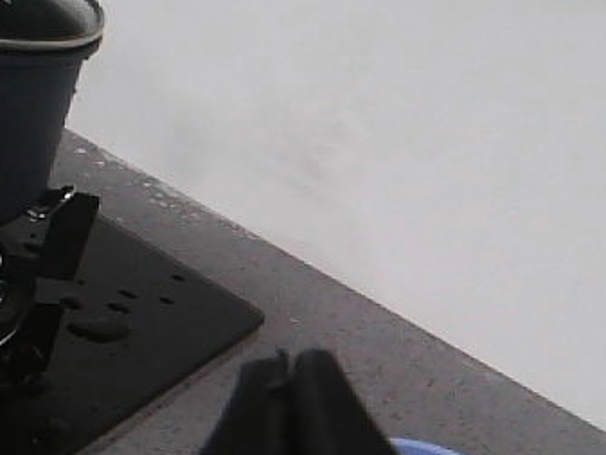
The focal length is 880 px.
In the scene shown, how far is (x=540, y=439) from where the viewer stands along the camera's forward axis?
50.2 cm

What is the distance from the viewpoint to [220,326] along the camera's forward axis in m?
0.479

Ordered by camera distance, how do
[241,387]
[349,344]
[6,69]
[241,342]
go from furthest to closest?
[349,344]
[241,342]
[6,69]
[241,387]

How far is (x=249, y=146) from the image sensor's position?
1.965 feet

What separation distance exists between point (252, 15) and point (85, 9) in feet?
0.696

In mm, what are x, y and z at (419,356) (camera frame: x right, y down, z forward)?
(70, 78, 535)

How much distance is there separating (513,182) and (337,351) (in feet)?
0.487

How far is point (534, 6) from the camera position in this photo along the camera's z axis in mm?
503

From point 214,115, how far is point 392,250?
6.03 inches

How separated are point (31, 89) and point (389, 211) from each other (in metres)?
0.291

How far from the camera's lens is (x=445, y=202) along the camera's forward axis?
1.817ft

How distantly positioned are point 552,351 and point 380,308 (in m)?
0.109

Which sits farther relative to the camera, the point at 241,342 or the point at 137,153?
the point at 137,153

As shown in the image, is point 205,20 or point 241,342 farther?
point 205,20

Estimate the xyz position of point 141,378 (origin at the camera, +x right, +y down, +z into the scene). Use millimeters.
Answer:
(-75, 70, 413)

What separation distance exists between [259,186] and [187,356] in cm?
18.7

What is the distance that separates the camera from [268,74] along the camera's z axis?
0.579m

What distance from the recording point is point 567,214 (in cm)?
52.8

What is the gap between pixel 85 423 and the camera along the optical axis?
1.227 feet

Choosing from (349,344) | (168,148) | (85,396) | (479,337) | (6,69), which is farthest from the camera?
(168,148)

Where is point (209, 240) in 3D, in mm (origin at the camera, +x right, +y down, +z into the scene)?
(-61, 8, 570)

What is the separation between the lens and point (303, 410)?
0.096 m

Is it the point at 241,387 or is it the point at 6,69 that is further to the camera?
the point at 6,69
